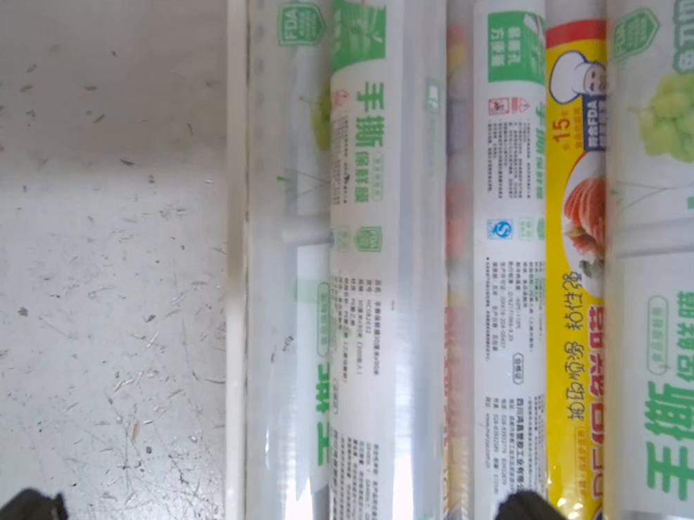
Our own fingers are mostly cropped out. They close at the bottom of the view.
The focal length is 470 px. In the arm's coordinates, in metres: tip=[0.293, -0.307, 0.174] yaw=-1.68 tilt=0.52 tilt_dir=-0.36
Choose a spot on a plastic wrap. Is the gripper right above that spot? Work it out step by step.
Plastic wrap: at (677, 197)
Spot straight below the gripper: (248, 395)
Offset right in the image ≈ 0.177 m
Offset up in the image ≈ 0.073 m
Image right, in the arm's axes = (cos(yaw), sin(yaw)) = (cos(-1.68), sin(-1.68)) = (-0.109, -0.994)
Image up, in the arm's axes = (-sin(yaw), cos(yaw)) = (0.994, -0.109)
Move = offset right × image right + offset up × image up = 0.177 × (-0.109, -0.994) + 0.073 × (0.994, -0.109) = (0.053, -0.184) m
New position = tip + move = (0.293, -0.307) + (0.053, -0.184) = (0.346, -0.491) m
Distance to move = √(0.053² + (-0.184)²) = 0.191 m
Lined up (within 0.02 m)? 0.191 ≥ 0.02, so no
